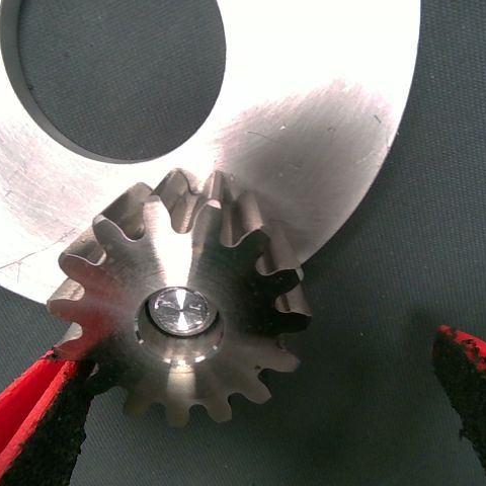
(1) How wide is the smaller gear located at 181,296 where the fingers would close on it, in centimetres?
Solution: 4.4 cm
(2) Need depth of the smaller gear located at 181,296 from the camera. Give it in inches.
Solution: 3.0 in
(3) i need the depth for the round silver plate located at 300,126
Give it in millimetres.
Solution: 93 mm
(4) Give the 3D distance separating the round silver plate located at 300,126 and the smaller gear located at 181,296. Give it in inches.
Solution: 1.9 in
